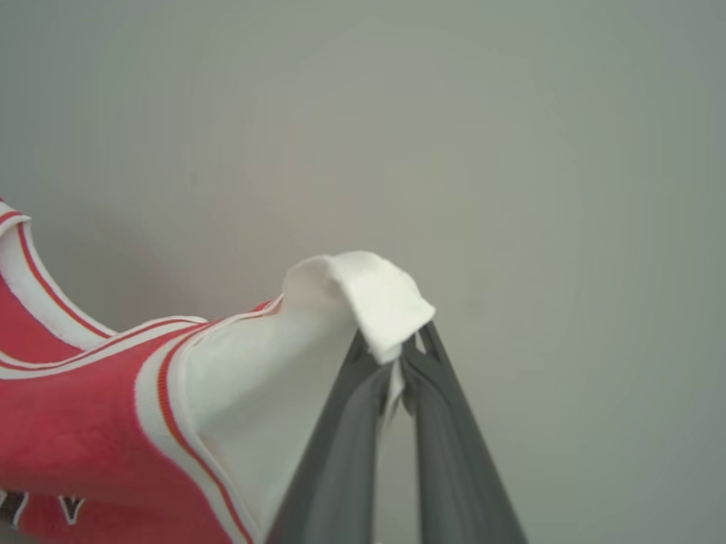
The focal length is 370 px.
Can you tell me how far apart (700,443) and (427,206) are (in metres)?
0.295

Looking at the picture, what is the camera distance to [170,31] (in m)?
0.278

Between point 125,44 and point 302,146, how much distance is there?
6.07 inches

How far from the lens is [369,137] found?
0.284 meters

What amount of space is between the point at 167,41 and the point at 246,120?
8.0 cm

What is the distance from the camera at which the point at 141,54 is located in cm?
28.4

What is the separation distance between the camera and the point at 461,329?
0.296 metres

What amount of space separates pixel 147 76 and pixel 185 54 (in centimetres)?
3.9

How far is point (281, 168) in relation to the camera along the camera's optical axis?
298mm

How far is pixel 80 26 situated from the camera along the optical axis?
286 mm

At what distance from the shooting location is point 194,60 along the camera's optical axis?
281 mm

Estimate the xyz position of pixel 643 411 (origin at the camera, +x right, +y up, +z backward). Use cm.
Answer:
(22.7, -11.3, -28.3)

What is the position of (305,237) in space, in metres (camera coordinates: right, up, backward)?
(-0.048, 0.028, -0.309)

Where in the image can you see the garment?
(14, 423)

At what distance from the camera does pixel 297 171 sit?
0.295 metres
